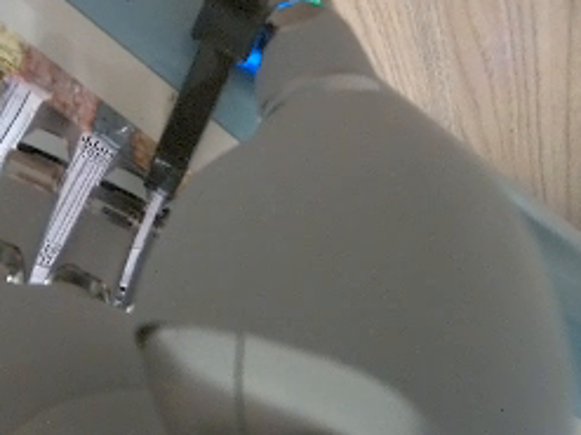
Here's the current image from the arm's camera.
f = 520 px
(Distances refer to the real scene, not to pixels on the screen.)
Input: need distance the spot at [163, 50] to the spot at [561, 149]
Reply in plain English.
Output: The 3D distance between the spot at [163, 50] and the spot at [561, 149] comes to 28.9 cm.
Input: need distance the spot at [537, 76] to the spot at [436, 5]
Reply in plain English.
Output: The 3D distance between the spot at [537, 76] and the spot at [436, 5] comes to 5.8 cm.
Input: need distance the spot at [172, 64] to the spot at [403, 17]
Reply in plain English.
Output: The 3D distance between the spot at [172, 64] and the spot at [403, 17] comes to 22.8 cm.
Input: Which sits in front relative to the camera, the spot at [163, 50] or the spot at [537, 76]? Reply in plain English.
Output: Checking the spot at [163, 50] against the spot at [537, 76], the one with less depth is the spot at [163, 50].
